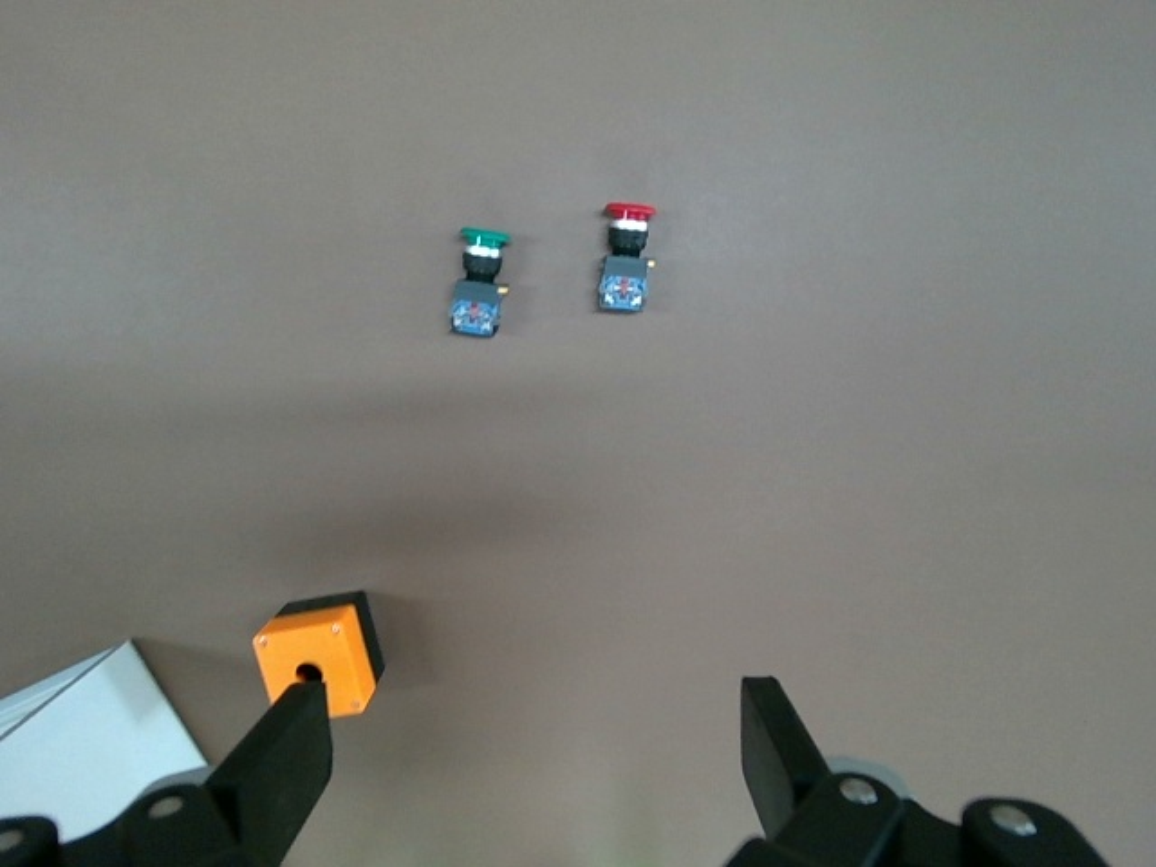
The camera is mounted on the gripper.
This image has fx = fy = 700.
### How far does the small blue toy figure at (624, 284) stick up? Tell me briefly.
I'd say 2.6 cm.

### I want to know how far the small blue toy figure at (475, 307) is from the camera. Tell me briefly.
52.5 cm.

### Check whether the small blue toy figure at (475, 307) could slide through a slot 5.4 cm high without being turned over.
Yes.

